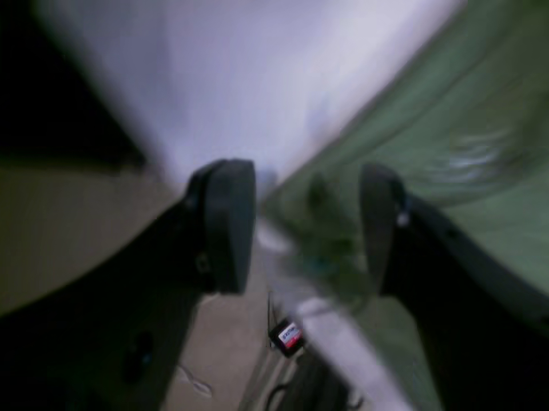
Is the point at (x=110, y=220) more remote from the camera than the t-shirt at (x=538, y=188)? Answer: yep
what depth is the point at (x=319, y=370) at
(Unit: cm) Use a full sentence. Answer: The point at (x=319, y=370) has a depth from the camera of 33.6 cm.
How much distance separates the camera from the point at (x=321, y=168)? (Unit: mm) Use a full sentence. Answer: The z-distance from the camera to the point at (x=321, y=168) is 222 mm.
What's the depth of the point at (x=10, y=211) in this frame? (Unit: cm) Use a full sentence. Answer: Measured from the camera, the point at (x=10, y=211) is 137.1 cm away.
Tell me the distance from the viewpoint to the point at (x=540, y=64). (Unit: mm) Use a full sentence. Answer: The distance from the camera to the point at (x=540, y=64) is 172 mm.
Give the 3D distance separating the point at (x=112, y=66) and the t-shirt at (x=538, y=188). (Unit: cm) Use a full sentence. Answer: The t-shirt at (x=538, y=188) lies at a distance from the point at (x=112, y=66) of about 32.7 cm.
